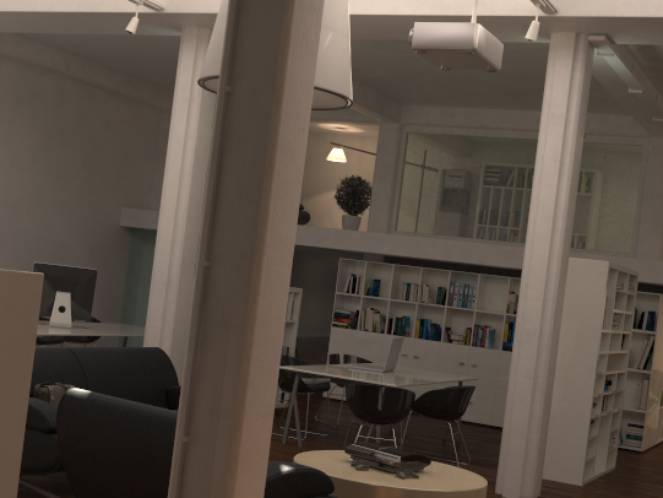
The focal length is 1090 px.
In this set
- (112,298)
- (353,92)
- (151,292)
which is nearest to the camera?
(151,292)

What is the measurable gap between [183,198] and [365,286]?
6022mm

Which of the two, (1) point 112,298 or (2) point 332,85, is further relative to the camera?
(1) point 112,298

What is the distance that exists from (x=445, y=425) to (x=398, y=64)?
18.9ft

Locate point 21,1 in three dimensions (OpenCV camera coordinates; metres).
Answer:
(-3.93, -3.13, 14.02)

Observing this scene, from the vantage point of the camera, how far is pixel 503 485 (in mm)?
11544

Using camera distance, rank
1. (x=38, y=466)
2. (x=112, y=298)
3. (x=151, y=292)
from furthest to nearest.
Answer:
(x=112, y=298) > (x=151, y=292) > (x=38, y=466)

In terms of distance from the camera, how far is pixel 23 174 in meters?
18.3

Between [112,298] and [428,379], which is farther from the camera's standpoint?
[112,298]

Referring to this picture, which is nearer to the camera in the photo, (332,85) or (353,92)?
(332,85)

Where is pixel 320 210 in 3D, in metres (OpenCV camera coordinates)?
(-0.24, -0.86, 24.34)

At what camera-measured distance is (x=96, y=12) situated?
532 inches

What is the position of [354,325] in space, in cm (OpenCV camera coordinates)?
(41, 134, 1895)

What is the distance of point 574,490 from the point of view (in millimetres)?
12461

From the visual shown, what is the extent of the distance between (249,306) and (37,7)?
9.36 meters

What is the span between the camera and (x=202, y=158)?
1382cm

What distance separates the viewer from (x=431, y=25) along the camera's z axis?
345 inches

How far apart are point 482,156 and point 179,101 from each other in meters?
6.85

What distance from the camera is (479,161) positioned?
1884cm

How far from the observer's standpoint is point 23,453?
28.5 feet

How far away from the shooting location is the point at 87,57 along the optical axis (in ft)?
61.0

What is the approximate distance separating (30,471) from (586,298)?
707cm

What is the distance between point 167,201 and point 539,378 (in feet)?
16.9
